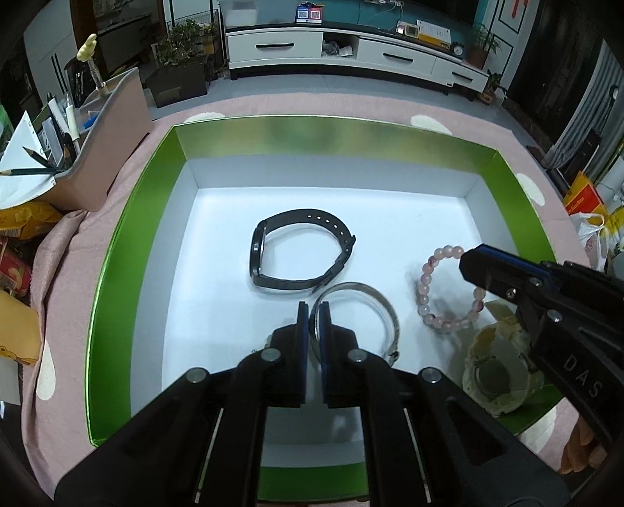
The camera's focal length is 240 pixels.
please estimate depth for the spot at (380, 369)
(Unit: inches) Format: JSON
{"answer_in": 2.7}

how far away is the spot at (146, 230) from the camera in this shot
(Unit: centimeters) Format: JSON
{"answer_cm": 12.2}

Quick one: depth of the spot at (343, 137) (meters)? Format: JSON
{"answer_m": 0.160}

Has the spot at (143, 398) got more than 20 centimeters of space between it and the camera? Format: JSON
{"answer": false}

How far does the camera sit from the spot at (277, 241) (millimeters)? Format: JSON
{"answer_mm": 178}

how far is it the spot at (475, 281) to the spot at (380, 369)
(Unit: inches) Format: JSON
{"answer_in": 3.1}

